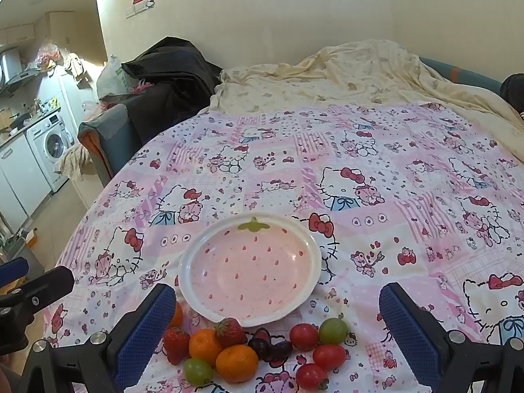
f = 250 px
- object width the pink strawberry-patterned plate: 20 cm
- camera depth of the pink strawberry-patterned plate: 36 cm
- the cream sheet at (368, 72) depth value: 117 cm
